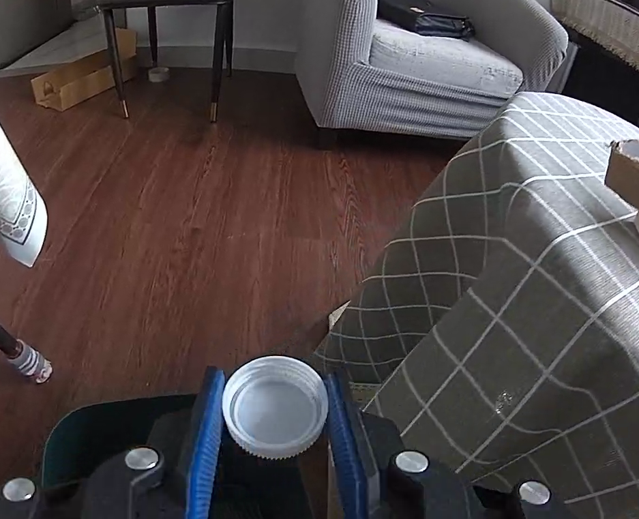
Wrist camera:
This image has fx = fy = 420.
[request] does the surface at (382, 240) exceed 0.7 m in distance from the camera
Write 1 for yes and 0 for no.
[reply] 1
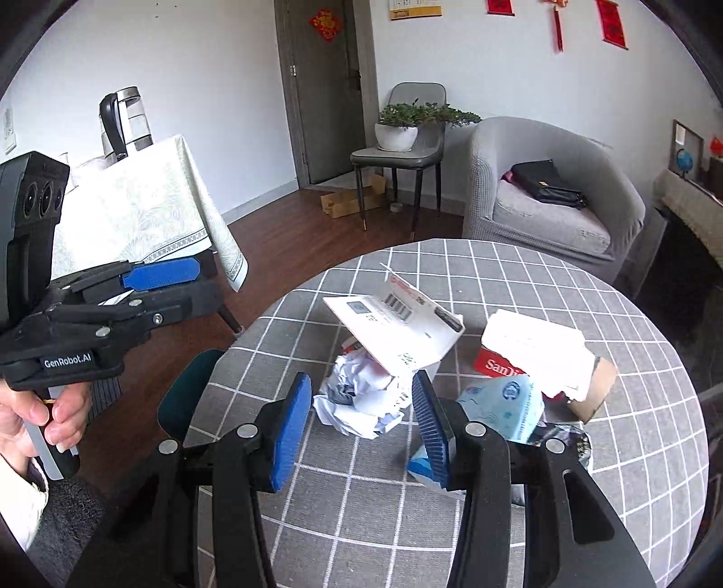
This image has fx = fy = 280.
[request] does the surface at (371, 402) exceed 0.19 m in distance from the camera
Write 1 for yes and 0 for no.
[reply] 0
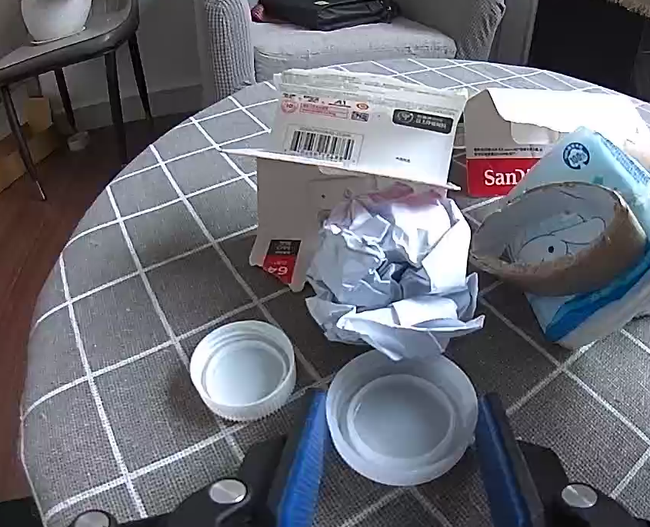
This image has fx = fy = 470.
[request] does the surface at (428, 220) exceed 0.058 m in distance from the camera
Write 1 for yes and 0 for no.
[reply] 1
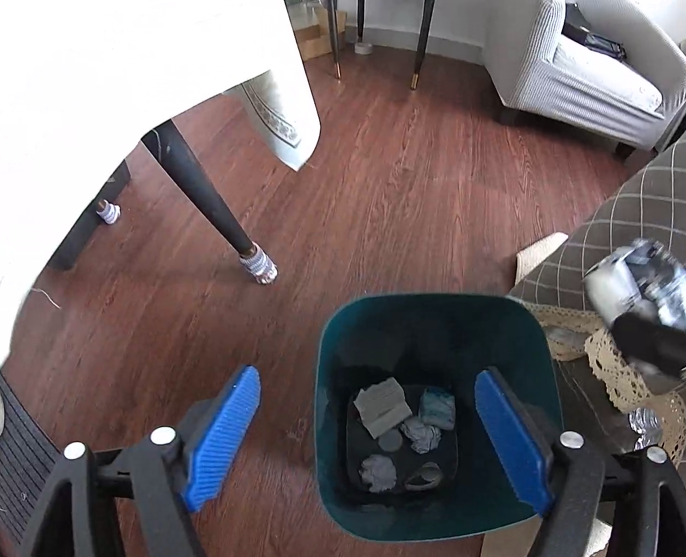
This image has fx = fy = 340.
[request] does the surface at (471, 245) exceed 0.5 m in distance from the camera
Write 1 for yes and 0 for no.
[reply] 1
